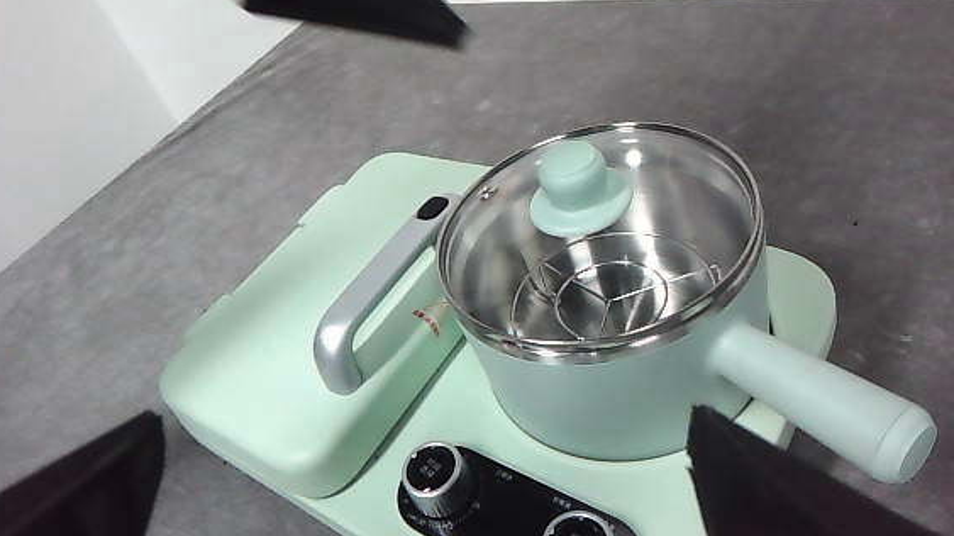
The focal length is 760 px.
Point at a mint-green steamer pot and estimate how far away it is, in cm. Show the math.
Position in the image: (602, 256)
Endpoints: (575, 453), (762, 219)
Apparent size = √((762 - 575)² + (453 - 219)²) = 300 px
Real size ≈ 14.3 cm
Distance from the camera = focal length · real size / apparent size = 760 · 14.3 / 300 = 36.2 cm
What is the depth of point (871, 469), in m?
0.278
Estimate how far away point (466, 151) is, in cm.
72.3
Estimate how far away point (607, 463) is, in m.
0.380
